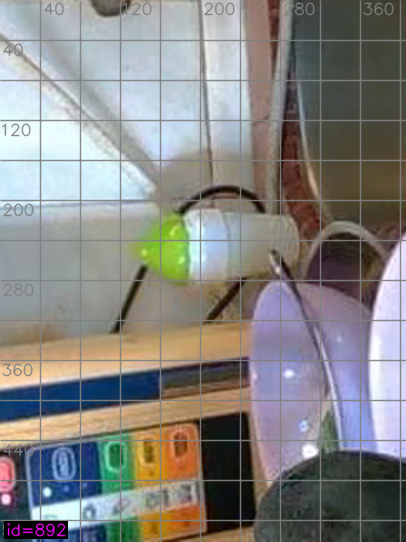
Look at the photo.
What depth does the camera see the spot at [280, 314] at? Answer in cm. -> 44.2cm or so.
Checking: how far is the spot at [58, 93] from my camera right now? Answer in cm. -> 60.6cm or so.
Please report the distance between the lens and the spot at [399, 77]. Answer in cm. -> Approximately 57.4cm.
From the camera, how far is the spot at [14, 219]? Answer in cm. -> About 61.6cm from the camera.
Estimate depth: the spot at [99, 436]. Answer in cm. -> It's roughly 46.4cm from the lens.
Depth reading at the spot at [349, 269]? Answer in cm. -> Close to 42.4cm.
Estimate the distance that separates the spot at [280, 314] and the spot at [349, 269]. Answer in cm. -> They're about 4.7cm apart.
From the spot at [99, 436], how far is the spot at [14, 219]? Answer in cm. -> Somewhere around 21.6cm.
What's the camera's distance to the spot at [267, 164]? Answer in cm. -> Around 58.3cm.
